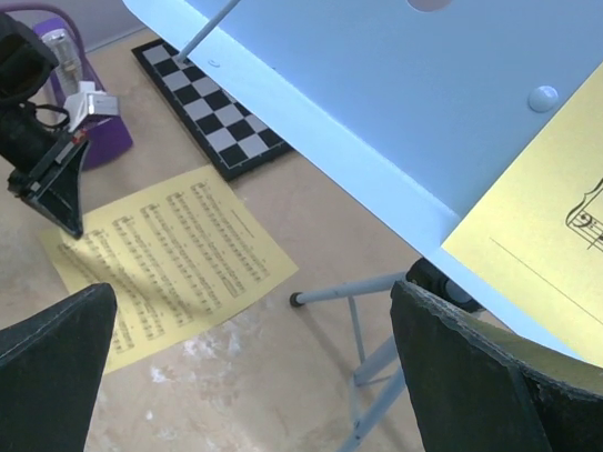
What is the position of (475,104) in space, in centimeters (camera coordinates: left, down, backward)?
(-5.9, -4.1, -17.2)

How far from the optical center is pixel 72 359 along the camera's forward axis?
109mm

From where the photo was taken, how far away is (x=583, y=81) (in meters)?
0.157

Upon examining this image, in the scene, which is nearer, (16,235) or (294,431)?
(294,431)

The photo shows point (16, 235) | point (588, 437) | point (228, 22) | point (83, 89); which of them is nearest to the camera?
point (588, 437)

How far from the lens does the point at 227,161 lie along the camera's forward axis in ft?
2.371

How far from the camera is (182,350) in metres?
0.598

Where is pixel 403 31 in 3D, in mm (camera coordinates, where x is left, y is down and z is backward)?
(-36, -70, -178)

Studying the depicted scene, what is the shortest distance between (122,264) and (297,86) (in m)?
0.516

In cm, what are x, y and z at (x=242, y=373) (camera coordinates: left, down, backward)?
(7.5, 18.5, -59.5)

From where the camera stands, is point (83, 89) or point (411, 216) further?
point (83, 89)

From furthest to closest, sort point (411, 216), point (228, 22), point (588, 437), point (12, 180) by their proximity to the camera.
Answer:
point (12, 180) → point (228, 22) → point (411, 216) → point (588, 437)

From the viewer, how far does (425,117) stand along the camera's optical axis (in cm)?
18.0

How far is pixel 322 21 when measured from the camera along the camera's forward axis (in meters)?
0.190

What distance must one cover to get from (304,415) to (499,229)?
47.8cm

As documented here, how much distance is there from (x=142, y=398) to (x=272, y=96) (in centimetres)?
48.6

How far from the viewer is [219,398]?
0.576 m

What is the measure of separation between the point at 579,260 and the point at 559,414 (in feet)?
0.343

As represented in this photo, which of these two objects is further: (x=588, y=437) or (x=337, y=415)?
(x=337, y=415)

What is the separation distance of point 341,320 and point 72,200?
1.226 feet

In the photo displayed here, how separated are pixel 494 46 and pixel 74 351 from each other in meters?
0.158

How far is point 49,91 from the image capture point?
0.631 meters

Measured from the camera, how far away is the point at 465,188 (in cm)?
17.9
